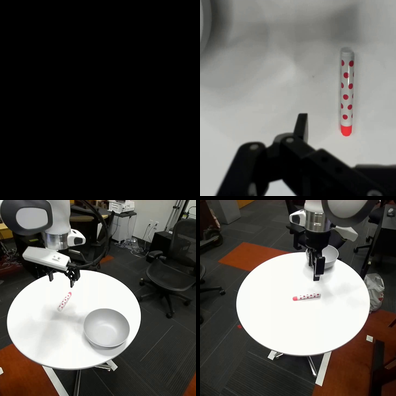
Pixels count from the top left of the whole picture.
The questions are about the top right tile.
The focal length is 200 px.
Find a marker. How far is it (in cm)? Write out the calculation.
Position in the image: (347, 91)
Edge pixels: (346, 136), (347, 48)
Apparent size = sqrt((347 - 346)**2 + (136 - 48)**2) = 88 px
Actual size ~ 13.4 cm
Depth = focal length * actual size / apparent size = 200 * 13.4 / 88 = 30.5 cm
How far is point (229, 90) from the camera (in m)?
0.28
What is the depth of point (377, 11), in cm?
25.3
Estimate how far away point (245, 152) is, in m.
0.10
